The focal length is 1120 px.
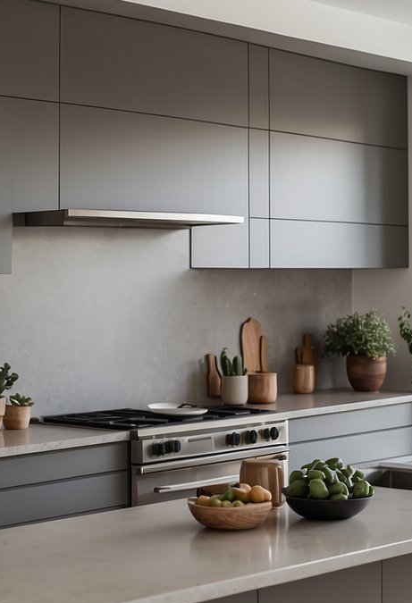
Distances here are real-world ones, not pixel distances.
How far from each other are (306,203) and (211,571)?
365 cm

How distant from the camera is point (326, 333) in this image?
6.39 meters

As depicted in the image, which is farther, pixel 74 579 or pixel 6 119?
pixel 6 119

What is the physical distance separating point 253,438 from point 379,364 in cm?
140

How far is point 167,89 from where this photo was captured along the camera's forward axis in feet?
16.6

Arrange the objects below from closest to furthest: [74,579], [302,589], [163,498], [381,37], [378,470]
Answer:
[74,579] < [302,589] < [378,470] < [163,498] < [381,37]

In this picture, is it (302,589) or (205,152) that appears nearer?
(302,589)

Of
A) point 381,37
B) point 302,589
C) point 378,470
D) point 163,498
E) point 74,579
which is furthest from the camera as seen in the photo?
point 381,37

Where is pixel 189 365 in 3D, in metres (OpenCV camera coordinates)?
(-0.08, 0.33, 5.75)

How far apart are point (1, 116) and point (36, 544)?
7.20 ft

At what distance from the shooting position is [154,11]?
481 cm

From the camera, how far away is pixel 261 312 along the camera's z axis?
20.2ft

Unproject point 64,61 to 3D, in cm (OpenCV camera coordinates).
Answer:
(-58, -99, 465)

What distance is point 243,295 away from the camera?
6079 mm

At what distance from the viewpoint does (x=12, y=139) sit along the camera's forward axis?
445 cm

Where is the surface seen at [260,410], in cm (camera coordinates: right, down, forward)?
(26, 51, 528)

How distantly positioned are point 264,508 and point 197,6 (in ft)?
9.13

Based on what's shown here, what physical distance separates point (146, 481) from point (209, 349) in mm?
1423

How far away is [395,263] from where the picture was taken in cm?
643

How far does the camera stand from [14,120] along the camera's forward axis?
14.6 ft

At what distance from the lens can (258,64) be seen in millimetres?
5531

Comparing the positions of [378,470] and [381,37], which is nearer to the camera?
[378,470]

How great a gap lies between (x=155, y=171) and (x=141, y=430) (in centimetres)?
121
